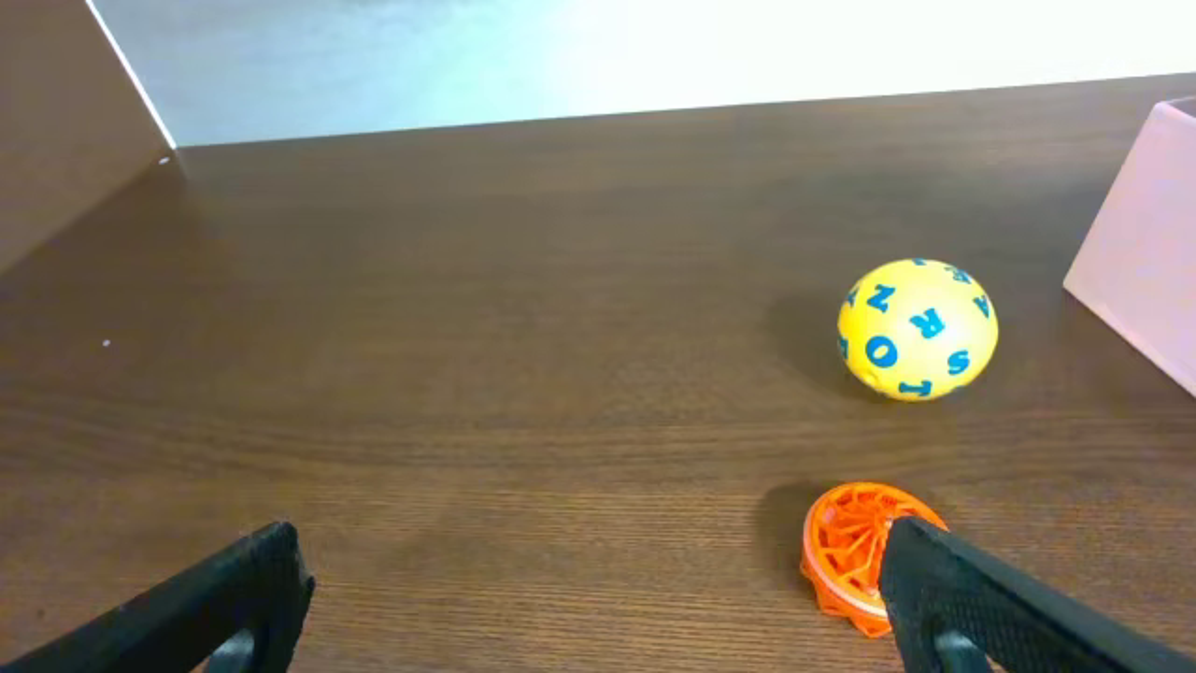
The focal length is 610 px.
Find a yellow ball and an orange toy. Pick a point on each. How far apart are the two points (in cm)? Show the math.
Yellow ball: pixel (916, 315), depth ≈ 25.3 cm
Orange toy: pixel (856, 507), depth ≈ 22.7 cm
Gap across the image ≈ 8.2 cm
Depth gap = 25.3 − 22.7 = 2.6 cm
Distance = √(gap across the image² + depth gap²) = √(8.2² + 2.6²) = 8.6 cm
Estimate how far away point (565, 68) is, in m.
0.568
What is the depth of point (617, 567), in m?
0.245
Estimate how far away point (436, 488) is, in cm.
28.3
